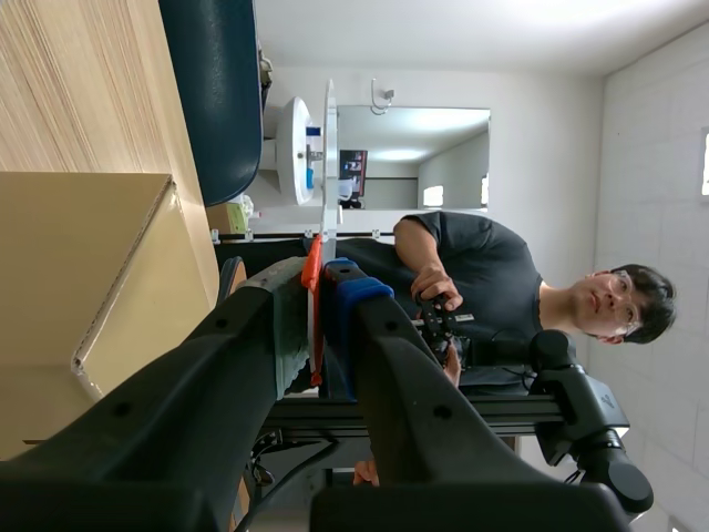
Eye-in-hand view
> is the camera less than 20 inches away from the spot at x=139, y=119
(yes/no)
yes
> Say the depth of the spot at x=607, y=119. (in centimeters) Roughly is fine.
239 centimeters
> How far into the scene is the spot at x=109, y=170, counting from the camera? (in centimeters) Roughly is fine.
32 centimeters
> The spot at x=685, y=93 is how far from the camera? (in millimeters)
1901 millimeters
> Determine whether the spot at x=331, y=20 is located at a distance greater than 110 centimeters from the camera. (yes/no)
yes
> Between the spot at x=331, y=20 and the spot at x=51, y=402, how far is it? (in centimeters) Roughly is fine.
209 centimeters
